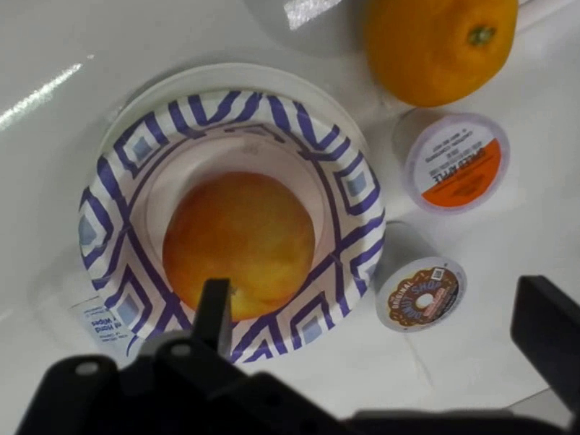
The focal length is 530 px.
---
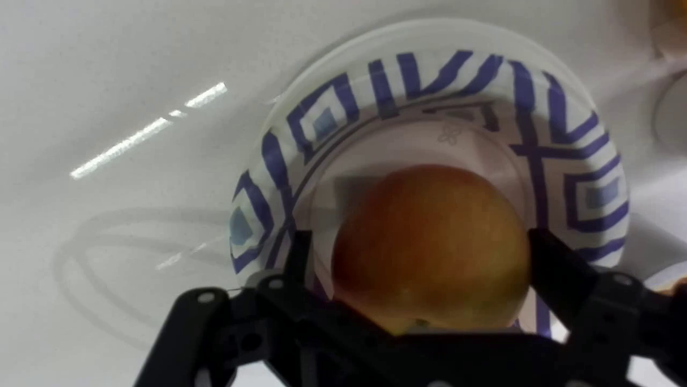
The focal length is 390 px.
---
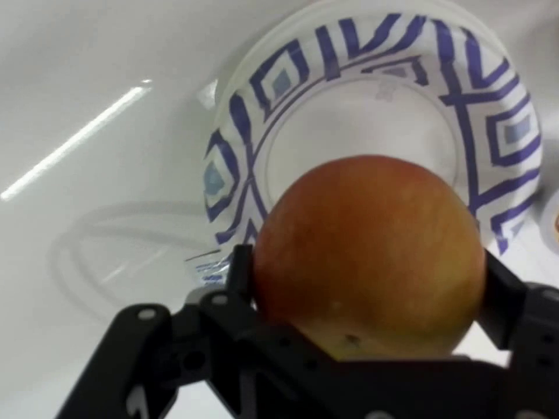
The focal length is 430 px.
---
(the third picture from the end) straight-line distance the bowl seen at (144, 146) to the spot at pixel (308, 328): 0.134 m.
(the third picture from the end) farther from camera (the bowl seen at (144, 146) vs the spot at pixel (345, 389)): The spot at pixel (345, 389).
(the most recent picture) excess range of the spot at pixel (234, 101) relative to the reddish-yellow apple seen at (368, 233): 0.048 m.
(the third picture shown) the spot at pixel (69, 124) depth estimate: 0.209 m.
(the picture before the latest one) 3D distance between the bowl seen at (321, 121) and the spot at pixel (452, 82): 0.042 m.
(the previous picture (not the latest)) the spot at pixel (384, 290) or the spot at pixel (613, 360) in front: The spot at pixel (613, 360).
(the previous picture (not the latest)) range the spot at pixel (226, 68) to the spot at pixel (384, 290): 0.104 m.
